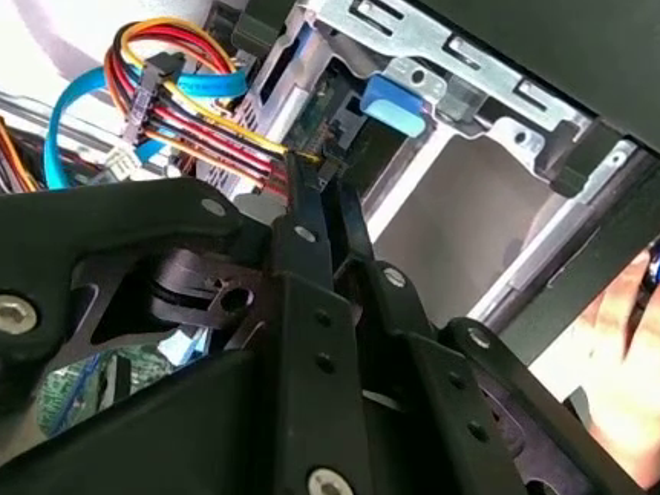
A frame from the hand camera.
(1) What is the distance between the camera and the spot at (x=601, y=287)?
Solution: 7.2 inches
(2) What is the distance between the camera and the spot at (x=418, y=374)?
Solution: 3.8 inches
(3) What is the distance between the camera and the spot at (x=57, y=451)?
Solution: 2.4 inches
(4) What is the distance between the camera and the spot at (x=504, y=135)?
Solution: 6.6 inches
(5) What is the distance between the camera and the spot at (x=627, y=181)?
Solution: 6.6 inches
